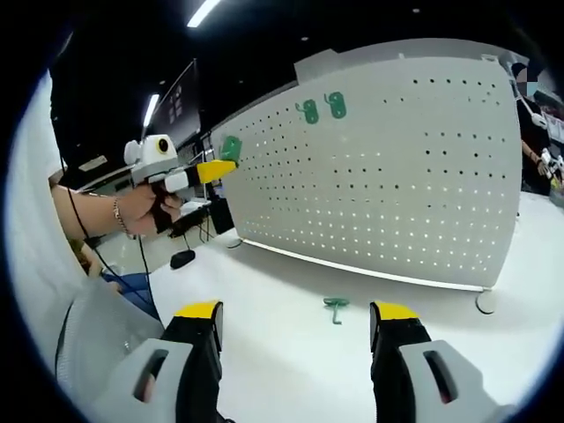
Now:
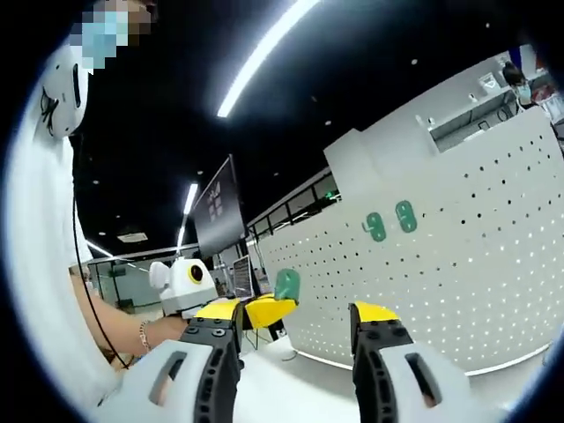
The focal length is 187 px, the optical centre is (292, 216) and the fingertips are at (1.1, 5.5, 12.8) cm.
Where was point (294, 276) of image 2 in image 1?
[237, 142]
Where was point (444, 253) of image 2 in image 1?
[370, 142]
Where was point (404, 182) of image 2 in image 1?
[338, 78]
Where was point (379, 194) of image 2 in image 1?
[316, 85]
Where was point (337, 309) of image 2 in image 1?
[275, 189]
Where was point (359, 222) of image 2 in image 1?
[297, 107]
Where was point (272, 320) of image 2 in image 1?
[215, 175]
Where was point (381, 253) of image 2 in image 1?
[313, 134]
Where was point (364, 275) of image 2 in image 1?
[298, 154]
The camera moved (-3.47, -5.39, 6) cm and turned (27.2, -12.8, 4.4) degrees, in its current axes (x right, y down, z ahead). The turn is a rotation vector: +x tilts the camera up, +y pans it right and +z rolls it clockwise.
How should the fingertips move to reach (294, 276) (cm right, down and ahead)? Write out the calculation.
Same point in image 1: (237, 142)
Lens distortion: too large to triangulate
Depth ~ 18.4 cm
Right of the camera ~ 0.2 cm
Down from the camera ~ 6.1 cm
Offset = (right, down, depth) - fingertips = (0.2, 6.1, 18.4) - (1.1, 5.5, 12.8) = (-0.9, 0.6, 5.6) cm
Between the fingers? no
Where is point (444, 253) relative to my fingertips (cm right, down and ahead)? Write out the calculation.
Same point in image 1: (370, 142)
Lens distortion: too large to triangulate
Depth ~ 18.3 cm
Right of the camera ~ 20.1 cm
Down from the camera ~ 4.9 cm
Offset = (right, down, depth) - fingertips = (20.1, 4.9, 18.3) - (1.1, 5.5, 12.8) = (19.0, -0.6, 5.5) cm
Between the fingers? no
